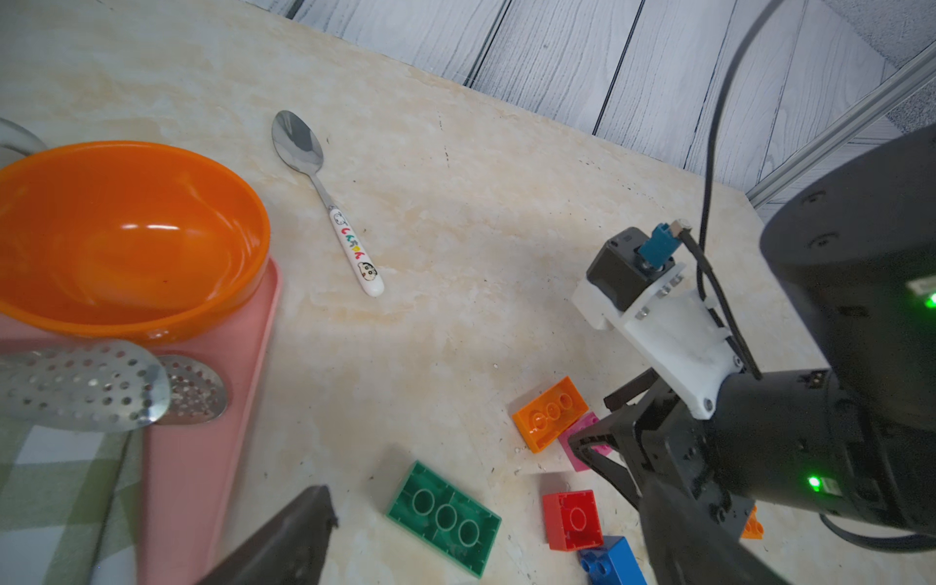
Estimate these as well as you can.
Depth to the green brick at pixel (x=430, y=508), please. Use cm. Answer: Approx. 19.1 cm
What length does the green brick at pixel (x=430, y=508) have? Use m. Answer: Approx. 0.063 m
